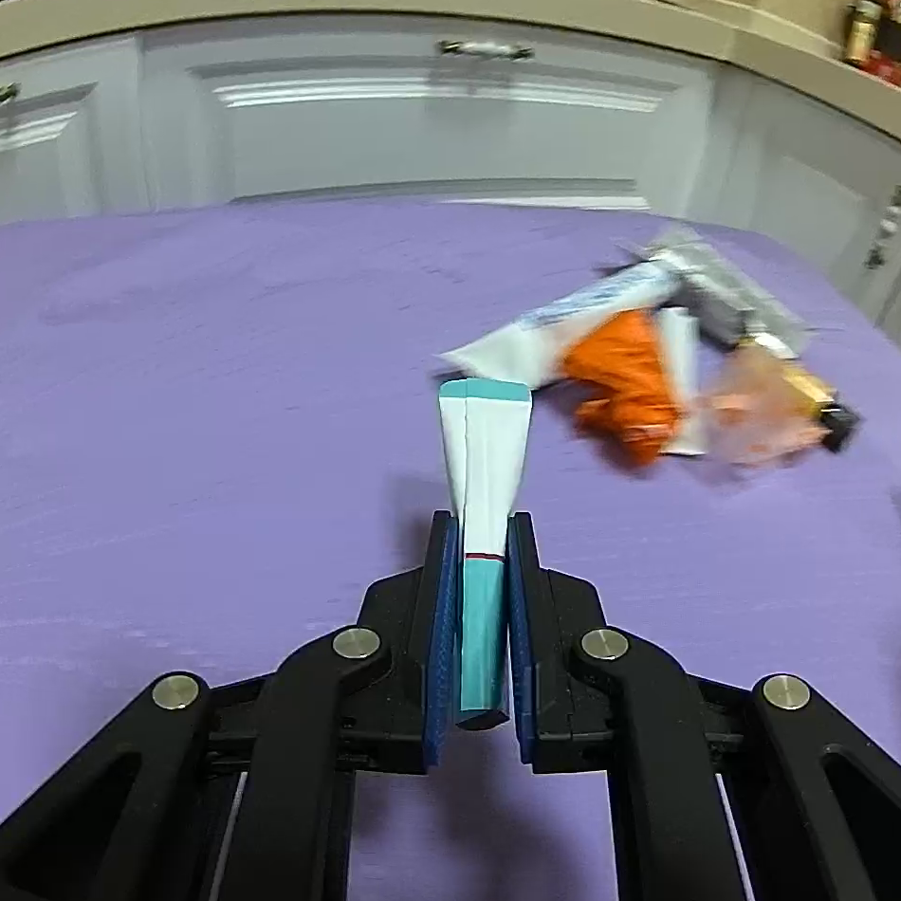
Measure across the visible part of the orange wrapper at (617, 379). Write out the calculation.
Actual size ≈ 5.8 cm
Edges: (601, 324), (642, 464)
Size in the image = √((642 - 601)² + (464 - 324)²) = 146 px
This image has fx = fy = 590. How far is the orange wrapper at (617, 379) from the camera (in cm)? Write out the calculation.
Depth = focal length · actual size / size in the image = 590 · 5.8 / 146 = 23.4 cm
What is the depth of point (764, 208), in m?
0.79
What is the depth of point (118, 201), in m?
0.55
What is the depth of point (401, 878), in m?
0.11
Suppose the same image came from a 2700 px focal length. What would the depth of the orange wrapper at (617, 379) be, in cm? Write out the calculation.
Depth = focal length · actual size / size in the image = 2700 · 5.8 / 146 = 107.3 cm
